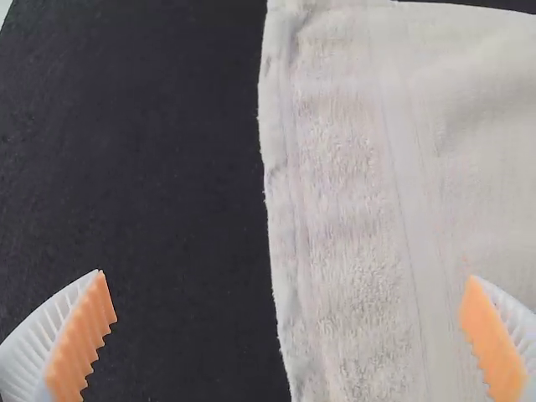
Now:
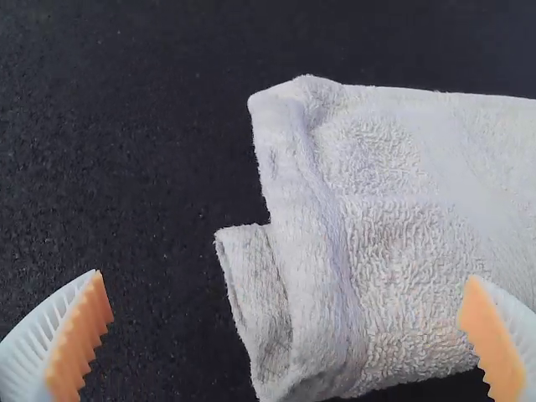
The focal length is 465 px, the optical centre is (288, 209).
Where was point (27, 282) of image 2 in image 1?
[114, 376]
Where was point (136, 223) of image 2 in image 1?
[198, 340]
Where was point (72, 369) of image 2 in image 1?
on the gripper
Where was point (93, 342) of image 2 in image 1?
on the gripper
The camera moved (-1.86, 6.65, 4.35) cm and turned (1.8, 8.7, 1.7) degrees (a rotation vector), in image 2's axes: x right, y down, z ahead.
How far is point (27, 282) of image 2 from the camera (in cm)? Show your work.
Same point in image 1: (114, 376)
Lens distortion: too large to triangulate
Depth by eye ≈ 14.3 cm
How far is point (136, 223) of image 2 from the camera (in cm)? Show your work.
Same point in image 1: (198, 340)
Lens distortion: too large to triangulate
Depth by eye ≈ 15.8 cm
